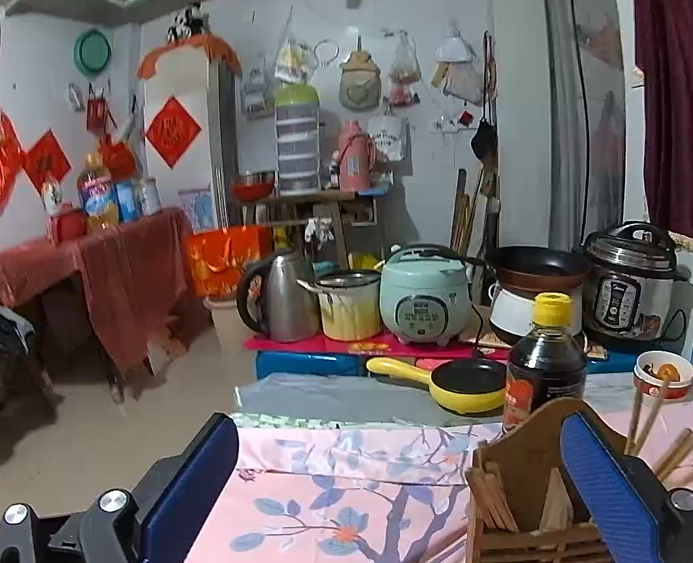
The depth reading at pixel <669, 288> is 28.1 inches.
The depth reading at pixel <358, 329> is 38.3 inches.
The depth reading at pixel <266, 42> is 87.8 inches.
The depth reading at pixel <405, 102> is 86.4 inches.
